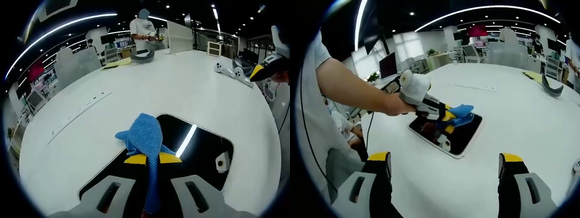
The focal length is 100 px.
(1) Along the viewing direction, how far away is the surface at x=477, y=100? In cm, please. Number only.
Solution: 38
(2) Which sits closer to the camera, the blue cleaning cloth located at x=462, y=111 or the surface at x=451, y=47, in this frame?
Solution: blue cleaning cloth located at x=462, y=111
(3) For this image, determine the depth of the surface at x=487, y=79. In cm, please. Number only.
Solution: 52
